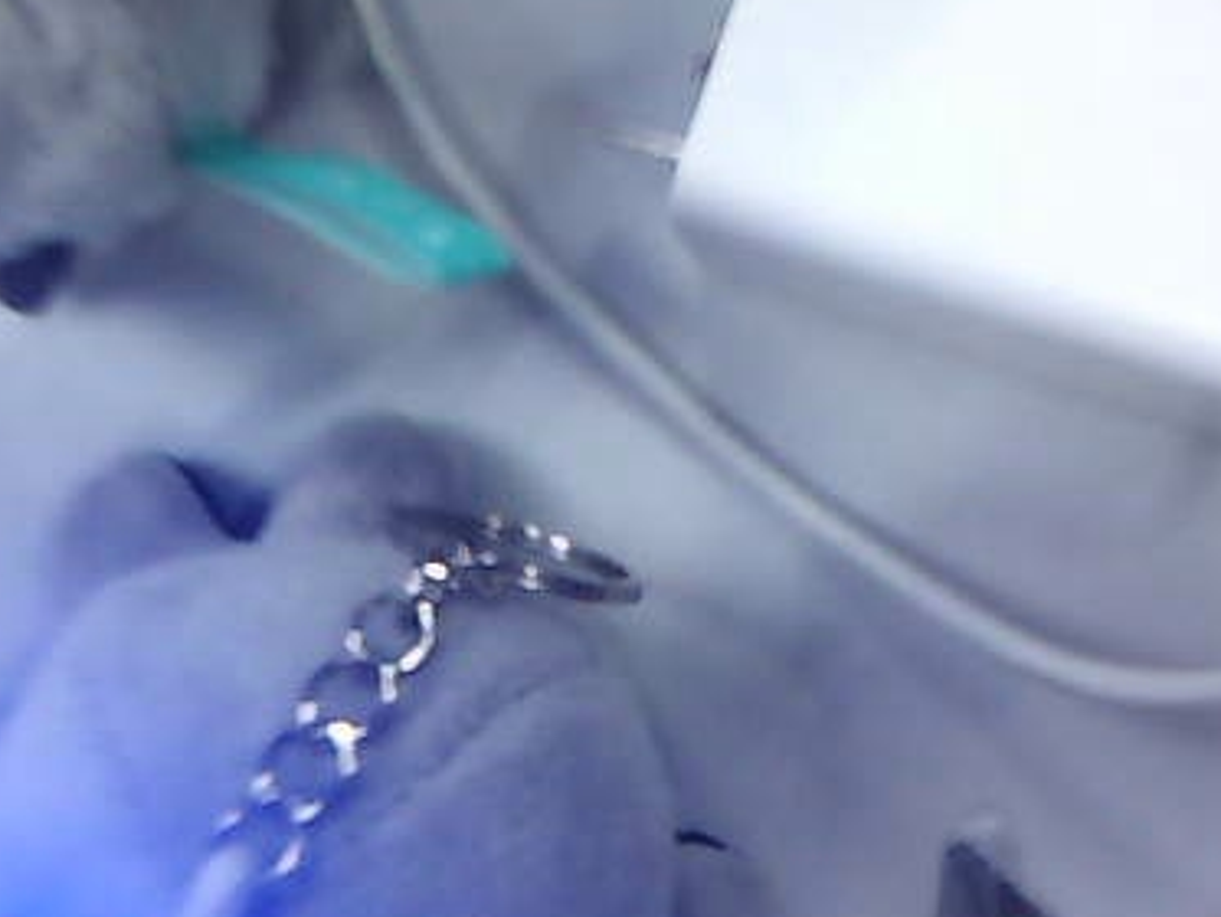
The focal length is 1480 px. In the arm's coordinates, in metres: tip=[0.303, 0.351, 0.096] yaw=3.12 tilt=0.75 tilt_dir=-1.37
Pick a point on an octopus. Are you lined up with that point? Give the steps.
Octopus: pixel (407, 879)
Going straight down, the gripper lands at: (397, 828)
Error right in the picture: about 0.001 m
Error up in the picture: about -0.004 m
Picture right, in the arm's axes = (cos(yaw), sin(yaw)) = (cos(3.12), sin(3.12)) = (-1.000, 0.022)
Picture up, in the arm's axes = (-sin(yaw), cos(yaw)) = (-0.022, -1.000)
Move = error right * picture right + error up * picture up = 0.001 * (-1.000, 0.022) + (-0.004) * (-0.022, -1.000) = (-0.001, 0.004) m
Target = tip + move = (0.303, 0.351) + (-0.001, 0.004) = (0.302, 0.355) m
Length of the move = sqrt((-0.001)^2 + 0.004^2) = 0.004 m
Lined up (within 0.02 m)? 0.004 < 0.02, so yes
